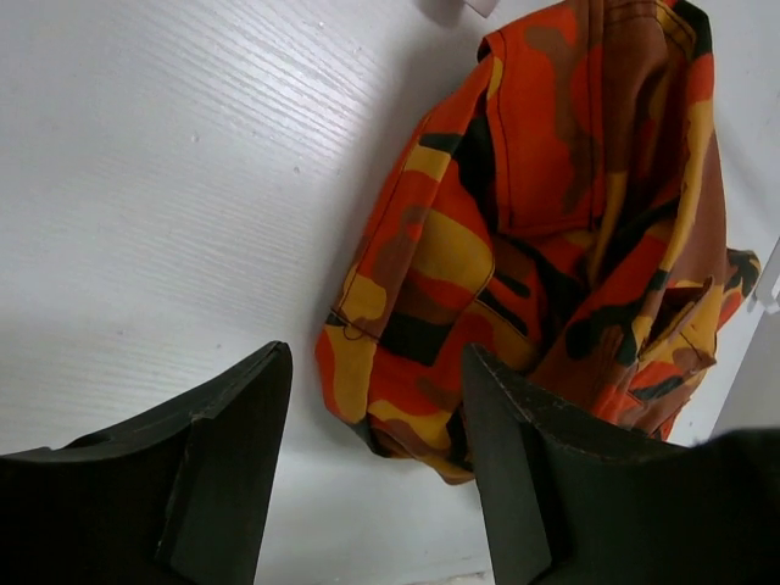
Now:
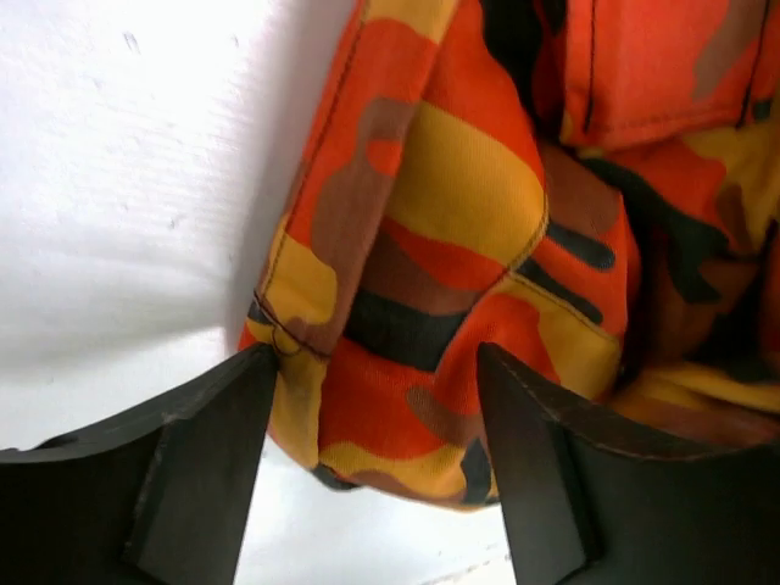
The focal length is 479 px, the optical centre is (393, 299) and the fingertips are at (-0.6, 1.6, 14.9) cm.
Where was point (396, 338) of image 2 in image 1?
[410, 340]
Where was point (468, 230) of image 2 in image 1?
[453, 274]
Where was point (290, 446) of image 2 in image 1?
[349, 402]
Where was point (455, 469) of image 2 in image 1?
[444, 430]
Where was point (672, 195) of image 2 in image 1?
[555, 262]
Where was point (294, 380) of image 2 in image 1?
[356, 354]
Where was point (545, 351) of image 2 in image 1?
[495, 348]
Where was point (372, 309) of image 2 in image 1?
[397, 321]
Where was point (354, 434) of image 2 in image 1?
[388, 395]
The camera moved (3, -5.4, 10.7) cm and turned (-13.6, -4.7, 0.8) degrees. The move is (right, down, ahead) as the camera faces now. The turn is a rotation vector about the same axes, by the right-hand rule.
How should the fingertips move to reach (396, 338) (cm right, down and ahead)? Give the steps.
Same point in image 1: (410, 340)
Lens distortion: small
Without the rotation = (410, 340) rotated by (13.6, 4.7, -0.8) degrees = (450, 225)
Shift in y = 225 − 338 = -113 px
Pixels from centre = 225 − 299 = -74 px
Depth = (focal length × move down − pixels from centre × move ahead) ÷ shift = (479 × (-5.4) − (-74) × 10.7) ÷ (-113) = (-2586.6 − (-791.8)) ÷ (-113) = -1794.8 ÷ (-113) = 15.9 cm
Right of the camera = (x − centre x) × depth ÷ focal length = (396 − 393) × 15.9 ÷ 479 = 0.1 cm
Down from the camera = (y − centre y) × depth ÷ focal length = (338 − 299) × 15.9 ÷ 479 = 1.3 cm
Offset = (right, down, depth) − fingertips = (0.1, 1.3, 15.9) − (-0.6, 1.6, 14.9) = (0.7, -0.3, 1.0) cm
Would closing now pinch that exact spot? maybe
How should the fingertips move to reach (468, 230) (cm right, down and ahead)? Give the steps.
Same point in image 1: (453, 274)
Lens distortion: small
Without the rotation = (453, 274) rotated by (13.6, 4.7, -0.8) degrees = (496, 154)
Shift in y = 154 − 230 = -76 px
Pixels from centre = 154 − 299 = -145 px
Depth = (focal length × move down − pixels from centre × move ahead) ÷ shift = (479 × (-5.4) − (-145) × 10.7) ÷ (-76) = (-2586.6 − (-1551.5)) ÷ (-76) = -1035.1 ÷ (-76) = 13.6 cm
Right of the camera = (x − centre x) × depth ÷ focal length = (468 − 393) × 13.6 ÷ 479 = 2.1 cm
Down from the camera = (y − centre y) × depth ÷ focal length = (230 − 299) × 13.6 ÷ 479 = -2.0 cm
Offset = (right, down, depth) − fingertips = (2.1, -2.0, 13.6) − (-0.6, 1.6, 14.9) = (2.7, -3.6, -1.3) cm
Would closing now pinch that exact spot? no
